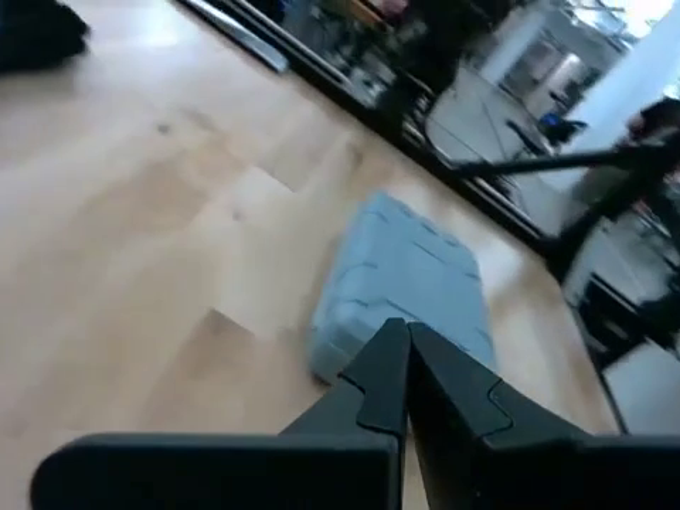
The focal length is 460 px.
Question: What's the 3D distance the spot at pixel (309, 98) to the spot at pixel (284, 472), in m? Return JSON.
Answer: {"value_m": 0.642}

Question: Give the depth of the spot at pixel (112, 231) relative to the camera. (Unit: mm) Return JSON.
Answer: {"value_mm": 268}

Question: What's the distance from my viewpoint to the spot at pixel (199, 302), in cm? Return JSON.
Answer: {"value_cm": 26.5}

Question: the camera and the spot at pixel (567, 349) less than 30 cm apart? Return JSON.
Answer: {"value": false}

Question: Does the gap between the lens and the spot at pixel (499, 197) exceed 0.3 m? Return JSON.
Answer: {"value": true}

